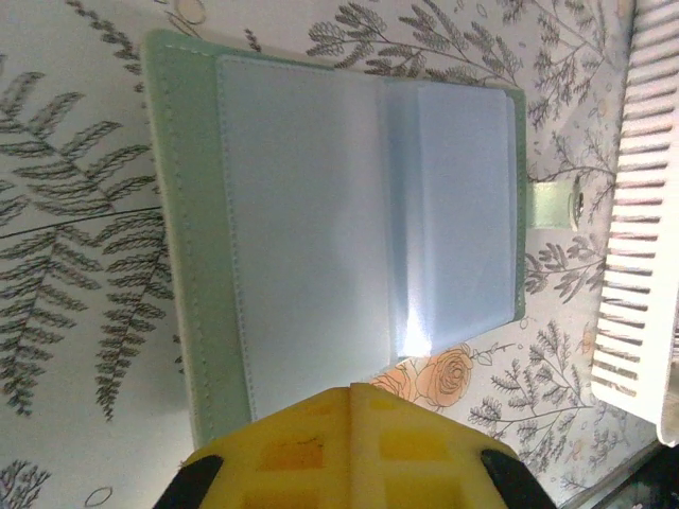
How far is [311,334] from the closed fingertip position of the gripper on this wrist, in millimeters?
37

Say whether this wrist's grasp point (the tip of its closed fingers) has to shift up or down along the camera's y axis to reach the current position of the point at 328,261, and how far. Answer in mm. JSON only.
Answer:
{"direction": "up", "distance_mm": 32}

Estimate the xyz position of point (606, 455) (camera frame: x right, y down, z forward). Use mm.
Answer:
(180, 137, 279)

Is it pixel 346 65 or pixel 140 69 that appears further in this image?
pixel 346 65

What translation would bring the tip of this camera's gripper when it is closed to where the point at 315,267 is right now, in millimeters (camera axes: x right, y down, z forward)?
(-10, -31, 32)

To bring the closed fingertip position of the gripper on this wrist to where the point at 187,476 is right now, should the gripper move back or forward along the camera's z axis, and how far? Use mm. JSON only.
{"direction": "back", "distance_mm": 35}

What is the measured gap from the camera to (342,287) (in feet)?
0.43

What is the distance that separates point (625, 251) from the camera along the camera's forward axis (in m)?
0.24

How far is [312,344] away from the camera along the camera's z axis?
0.13m

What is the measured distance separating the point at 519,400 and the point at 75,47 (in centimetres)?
23.0

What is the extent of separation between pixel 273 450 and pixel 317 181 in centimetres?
7.7

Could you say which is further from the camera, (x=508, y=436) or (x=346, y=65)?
(x=508, y=436)

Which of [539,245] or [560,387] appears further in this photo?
[560,387]

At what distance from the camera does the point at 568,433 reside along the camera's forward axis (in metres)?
0.25

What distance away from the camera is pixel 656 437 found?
12.77 inches

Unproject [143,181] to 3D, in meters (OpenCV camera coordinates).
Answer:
(-0.052, -0.019, 0.107)

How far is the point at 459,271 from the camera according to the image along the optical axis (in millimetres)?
159

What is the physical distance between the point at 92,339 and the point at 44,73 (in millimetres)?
64

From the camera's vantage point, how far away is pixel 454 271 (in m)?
0.16

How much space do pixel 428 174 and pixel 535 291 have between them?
4.14 inches

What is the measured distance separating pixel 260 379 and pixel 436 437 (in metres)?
0.07

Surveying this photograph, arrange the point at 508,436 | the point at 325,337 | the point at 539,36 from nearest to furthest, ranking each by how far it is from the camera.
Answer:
1. the point at 325,337
2. the point at 539,36
3. the point at 508,436

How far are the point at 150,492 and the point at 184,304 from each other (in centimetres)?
5.6

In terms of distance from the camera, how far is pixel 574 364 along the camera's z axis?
9.47 inches

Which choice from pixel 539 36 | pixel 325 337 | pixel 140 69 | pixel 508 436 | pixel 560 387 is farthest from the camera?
pixel 560 387

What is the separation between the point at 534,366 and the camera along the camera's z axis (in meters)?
0.22

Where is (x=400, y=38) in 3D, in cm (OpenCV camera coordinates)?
(2.0, -7.7, 14.7)
